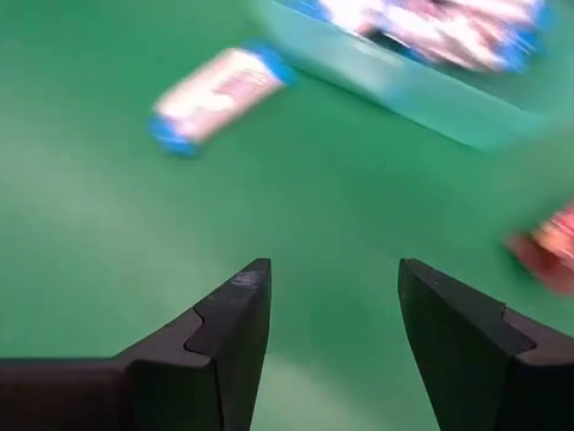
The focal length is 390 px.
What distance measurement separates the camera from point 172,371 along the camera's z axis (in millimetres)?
45

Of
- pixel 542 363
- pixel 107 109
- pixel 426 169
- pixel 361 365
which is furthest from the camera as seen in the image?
pixel 107 109

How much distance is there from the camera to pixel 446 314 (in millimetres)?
78

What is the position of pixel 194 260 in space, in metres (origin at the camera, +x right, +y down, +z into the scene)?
(-0.058, 0.028, 0.248)

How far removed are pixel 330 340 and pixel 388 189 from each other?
10.0cm

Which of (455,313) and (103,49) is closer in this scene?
(455,313)

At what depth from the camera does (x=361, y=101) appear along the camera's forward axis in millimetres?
261

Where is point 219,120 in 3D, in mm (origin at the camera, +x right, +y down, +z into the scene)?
(-43, -62, 256)

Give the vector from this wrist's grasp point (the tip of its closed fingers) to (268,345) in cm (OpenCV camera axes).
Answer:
(-2.7, 5.9, 12.5)

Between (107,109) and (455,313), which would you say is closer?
(455,313)

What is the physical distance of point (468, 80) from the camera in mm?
253

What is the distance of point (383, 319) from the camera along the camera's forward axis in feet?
0.754

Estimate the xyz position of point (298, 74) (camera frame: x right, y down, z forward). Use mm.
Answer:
(8, -97, 269)

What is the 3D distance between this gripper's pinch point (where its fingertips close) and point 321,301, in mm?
132

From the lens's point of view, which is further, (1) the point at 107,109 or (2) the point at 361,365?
(1) the point at 107,109

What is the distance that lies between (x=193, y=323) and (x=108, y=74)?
268mm

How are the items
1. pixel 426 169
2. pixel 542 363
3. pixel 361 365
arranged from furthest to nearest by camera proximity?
pixel 426 169
pixel 361 365
pixel 542 363

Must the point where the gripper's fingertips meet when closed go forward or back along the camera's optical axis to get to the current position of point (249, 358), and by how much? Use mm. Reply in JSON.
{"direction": "back", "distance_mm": 29}

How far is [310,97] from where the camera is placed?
0.264 m

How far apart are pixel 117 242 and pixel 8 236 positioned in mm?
74

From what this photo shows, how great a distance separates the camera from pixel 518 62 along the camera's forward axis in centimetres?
24.4

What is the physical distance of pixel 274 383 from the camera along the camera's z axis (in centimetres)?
22.8

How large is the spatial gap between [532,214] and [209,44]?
245 millimetres

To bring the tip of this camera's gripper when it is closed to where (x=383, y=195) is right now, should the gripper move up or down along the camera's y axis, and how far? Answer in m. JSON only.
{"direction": "up", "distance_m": 0.031}

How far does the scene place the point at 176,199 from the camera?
0.258 meters

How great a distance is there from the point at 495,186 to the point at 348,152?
0.096 metres

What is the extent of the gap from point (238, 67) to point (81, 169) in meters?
0.125
